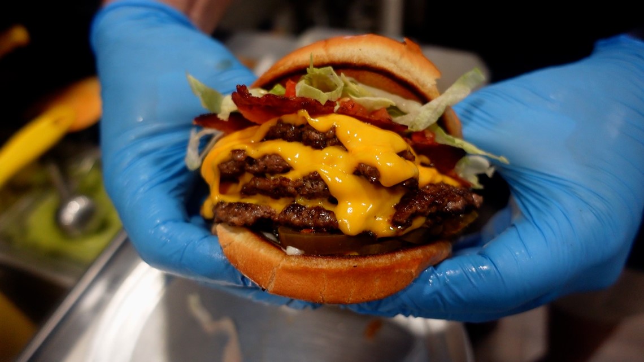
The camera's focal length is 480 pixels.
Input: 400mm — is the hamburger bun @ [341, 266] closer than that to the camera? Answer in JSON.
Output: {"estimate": true}
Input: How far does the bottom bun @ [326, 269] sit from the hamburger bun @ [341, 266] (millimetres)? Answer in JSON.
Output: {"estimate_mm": 7}
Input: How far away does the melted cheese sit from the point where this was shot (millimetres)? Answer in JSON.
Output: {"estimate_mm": 209}
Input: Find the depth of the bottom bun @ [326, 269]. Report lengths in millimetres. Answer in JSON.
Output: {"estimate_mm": 201}
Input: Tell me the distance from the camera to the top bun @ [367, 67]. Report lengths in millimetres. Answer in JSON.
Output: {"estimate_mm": 223}
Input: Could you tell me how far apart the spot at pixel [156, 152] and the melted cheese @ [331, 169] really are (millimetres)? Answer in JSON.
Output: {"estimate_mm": 122}
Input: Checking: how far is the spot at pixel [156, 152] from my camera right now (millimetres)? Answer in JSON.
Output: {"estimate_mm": 280}
